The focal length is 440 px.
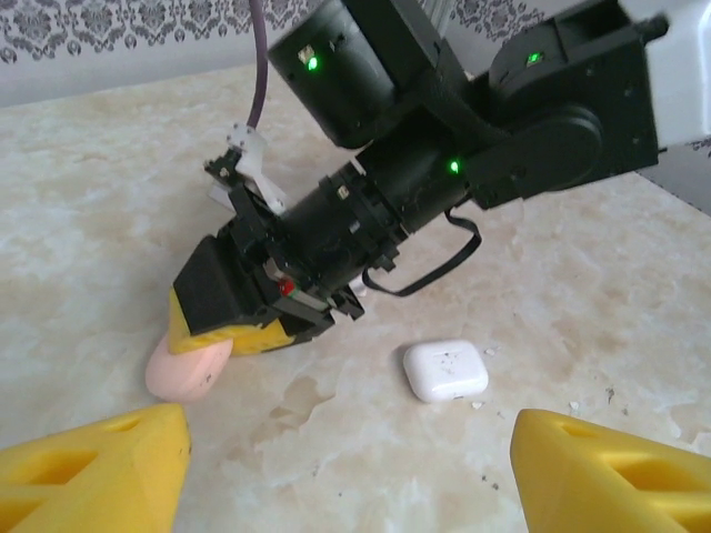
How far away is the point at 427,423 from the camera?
301 millimetres

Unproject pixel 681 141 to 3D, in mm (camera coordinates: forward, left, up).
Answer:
(178, -137, 53)

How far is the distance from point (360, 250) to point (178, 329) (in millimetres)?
109

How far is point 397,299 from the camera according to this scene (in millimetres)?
370

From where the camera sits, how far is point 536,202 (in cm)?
51.0

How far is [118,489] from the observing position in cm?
6.6

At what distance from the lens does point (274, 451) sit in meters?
0.270

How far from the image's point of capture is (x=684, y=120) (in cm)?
17.2

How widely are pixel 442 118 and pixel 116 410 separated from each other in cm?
25.1

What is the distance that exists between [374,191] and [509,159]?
0.069 metres

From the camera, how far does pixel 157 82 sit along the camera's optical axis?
52.1 cm

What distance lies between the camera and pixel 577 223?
498 millimetres

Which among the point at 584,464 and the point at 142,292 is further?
the point at 142,292

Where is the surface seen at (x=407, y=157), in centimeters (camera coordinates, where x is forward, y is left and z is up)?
(21.9, -3.0, 5.7)

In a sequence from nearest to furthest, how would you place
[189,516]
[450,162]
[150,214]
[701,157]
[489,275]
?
[450,162] < [189,516] < [150,214] < [489,275] < [701,157]

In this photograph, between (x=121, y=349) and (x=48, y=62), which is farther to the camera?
(x=48, y=62)

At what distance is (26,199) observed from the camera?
1.192ft

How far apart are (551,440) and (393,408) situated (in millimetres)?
238

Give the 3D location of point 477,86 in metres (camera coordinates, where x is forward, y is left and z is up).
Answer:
(0.225, -0.067, 0.095)

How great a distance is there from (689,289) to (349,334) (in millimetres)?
382

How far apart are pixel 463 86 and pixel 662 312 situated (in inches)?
14.02

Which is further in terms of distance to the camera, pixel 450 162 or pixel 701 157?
pixel 701 157

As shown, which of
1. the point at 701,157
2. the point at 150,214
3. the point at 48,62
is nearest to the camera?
the point at 150,214
